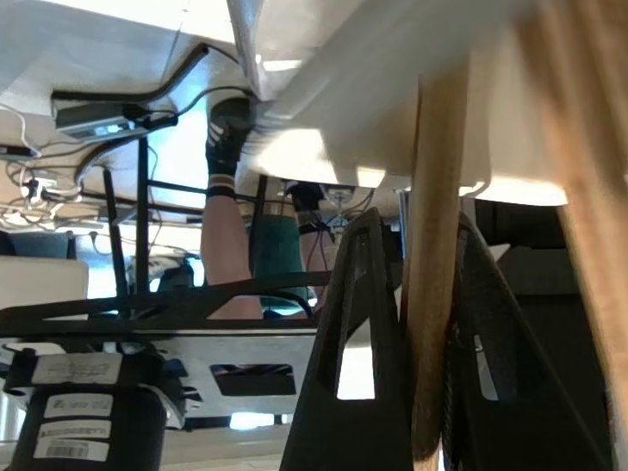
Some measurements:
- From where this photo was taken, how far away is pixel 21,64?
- I'd estimate 48.3 in.
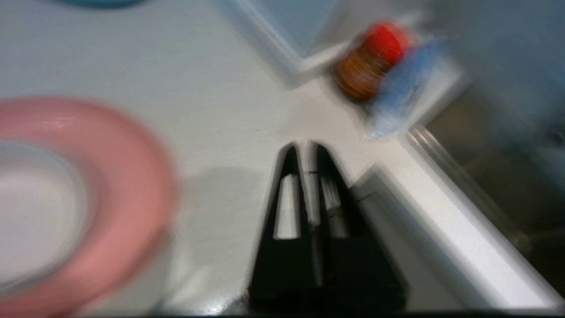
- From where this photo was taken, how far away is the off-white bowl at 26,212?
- I'd estimate 9.6 in.
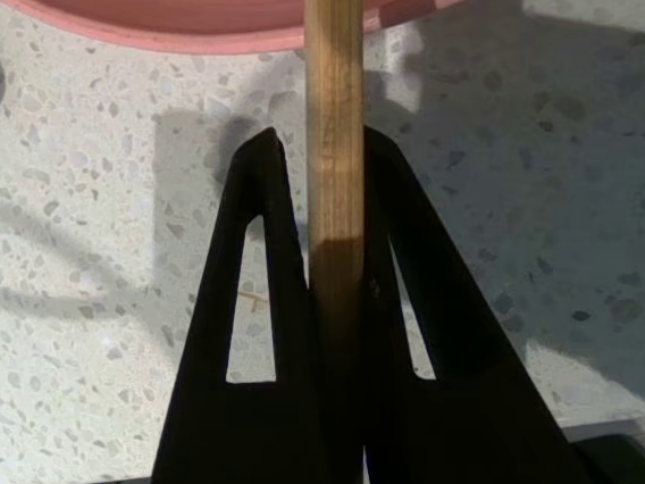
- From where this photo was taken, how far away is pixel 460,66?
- I'd estimate 4.9 in.
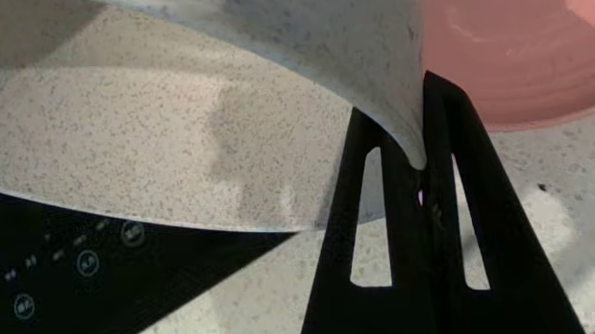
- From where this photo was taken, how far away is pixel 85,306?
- I'd estimate 12.2 in.
